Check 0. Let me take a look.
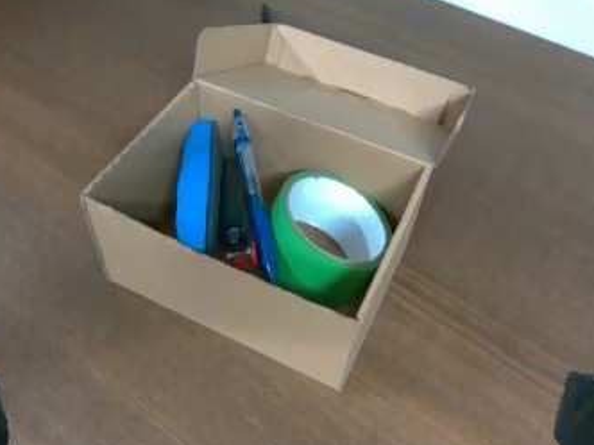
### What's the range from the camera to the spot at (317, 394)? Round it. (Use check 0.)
40 centimetres.

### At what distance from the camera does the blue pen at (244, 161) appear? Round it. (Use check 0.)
42 centimetres.

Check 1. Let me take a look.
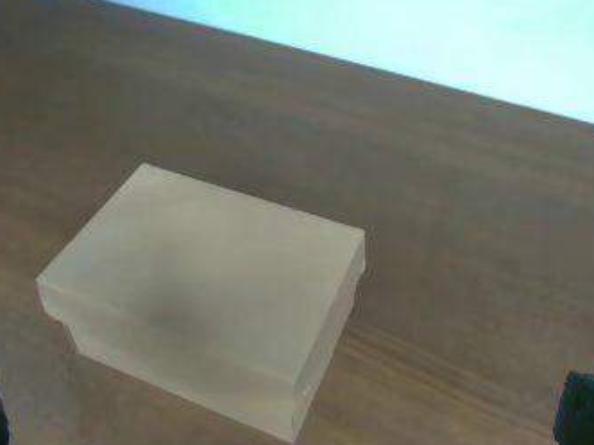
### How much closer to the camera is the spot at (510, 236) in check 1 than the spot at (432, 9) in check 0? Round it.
13 centimetres.

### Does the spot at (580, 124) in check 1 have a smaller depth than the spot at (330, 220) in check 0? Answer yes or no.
No.

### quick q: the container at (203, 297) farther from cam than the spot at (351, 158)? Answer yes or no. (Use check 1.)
No.

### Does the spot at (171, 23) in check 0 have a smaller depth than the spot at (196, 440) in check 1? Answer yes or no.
No.

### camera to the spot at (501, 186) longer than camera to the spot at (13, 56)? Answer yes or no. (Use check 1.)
No.

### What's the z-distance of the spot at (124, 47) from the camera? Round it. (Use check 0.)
62 centimetres.

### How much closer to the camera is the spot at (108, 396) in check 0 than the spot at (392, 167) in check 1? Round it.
25 centimetres.

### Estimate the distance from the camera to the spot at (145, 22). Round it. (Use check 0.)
65 centimetres.

